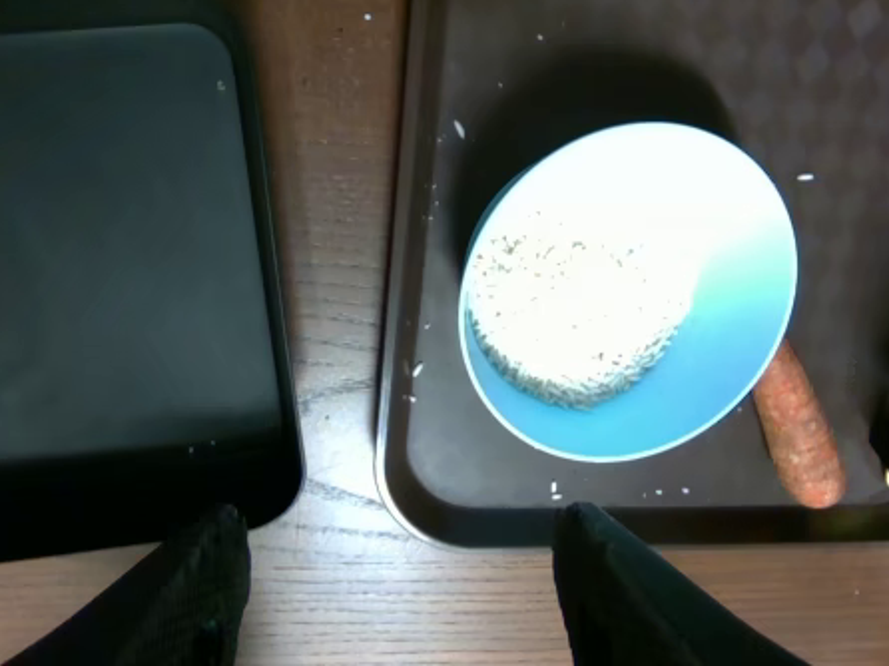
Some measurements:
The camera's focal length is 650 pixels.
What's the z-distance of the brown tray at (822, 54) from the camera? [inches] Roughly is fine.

The camera is 10 in from the brown tray at (822, 54).

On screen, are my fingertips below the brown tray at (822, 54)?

Yes.

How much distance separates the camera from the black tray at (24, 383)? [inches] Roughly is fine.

It's roughly 10 in from the lens.

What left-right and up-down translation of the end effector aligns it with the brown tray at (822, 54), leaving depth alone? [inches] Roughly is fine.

Slide 6 in right and 2 in up.

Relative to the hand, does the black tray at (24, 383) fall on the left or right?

Looks like left.

